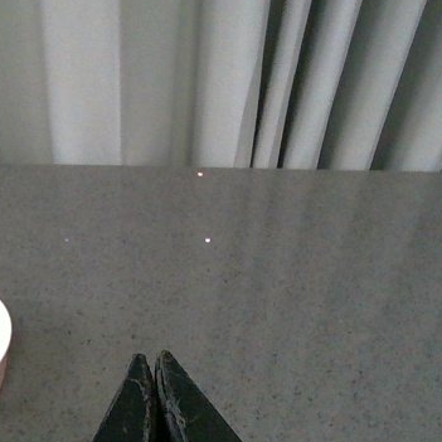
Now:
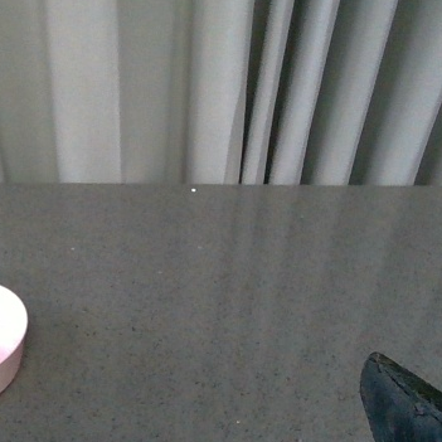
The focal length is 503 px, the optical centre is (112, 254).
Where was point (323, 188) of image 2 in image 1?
[342, 173]
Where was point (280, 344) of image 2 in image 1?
[299, 356]
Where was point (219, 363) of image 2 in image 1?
[231, 379]
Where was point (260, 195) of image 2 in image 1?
[273, 181]
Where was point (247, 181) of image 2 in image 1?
[259, 165]
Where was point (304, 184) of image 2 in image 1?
[321, 169]
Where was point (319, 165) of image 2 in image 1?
[339, 148]
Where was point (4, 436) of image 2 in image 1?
out of view
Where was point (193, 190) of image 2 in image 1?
[199, 174]
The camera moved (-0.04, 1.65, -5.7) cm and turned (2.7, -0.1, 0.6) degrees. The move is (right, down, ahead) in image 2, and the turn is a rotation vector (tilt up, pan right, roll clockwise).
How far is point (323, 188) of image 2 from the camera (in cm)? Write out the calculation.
Match in image 1: (342, 173)
Lens distortion: small
With the camera's turn undone = (342, 173) rotated by (-2.7, 0.1, -0.6) degrees = (341, 195)
Parallax in x = 341 - 323 = 18 px
Pixels from centre = 341 - 112 = 229 px
Depth = (focal length * move right - pixels from centre * move ahead) / parallax = (503 * (-0.04) - 229 * (-5.7)) / 18 = (-20.12 - (-1305.3)) / 18 = 1285.18 / 18 = 71.4 cm
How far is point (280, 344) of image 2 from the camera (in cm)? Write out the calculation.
Match in image 1: (299, 356)
Lens distortion: small
With the camera's turn undone = (299, 356) rotated by (-2.7, 0.1, -0.6) degrees = (303, 379)
Parallax in y = 379 - 344 = 35 px
Pixels from centre = 379 - 254 = 125 px
Depth = (focal length * move down - pixels from centre * move ahead) / parallax = (503 * 1.65 - 125 * (-5.7)) / 35 = (829.95 - (-712.5)) / 35 = 1542.45 / 35 = 44.1 cm
